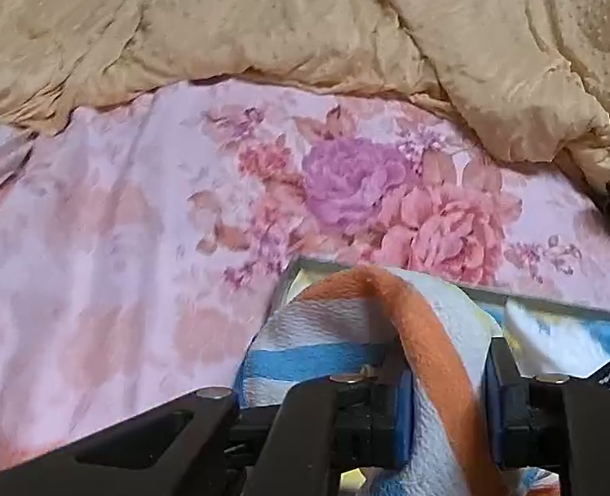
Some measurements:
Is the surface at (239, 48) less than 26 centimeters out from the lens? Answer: Nope.
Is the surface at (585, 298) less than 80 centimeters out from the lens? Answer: Yep.
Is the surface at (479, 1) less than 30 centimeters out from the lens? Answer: Nope.
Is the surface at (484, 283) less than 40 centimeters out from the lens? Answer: Nope.
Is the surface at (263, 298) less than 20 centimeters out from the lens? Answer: Nope.
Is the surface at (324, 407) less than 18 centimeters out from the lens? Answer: Yep.
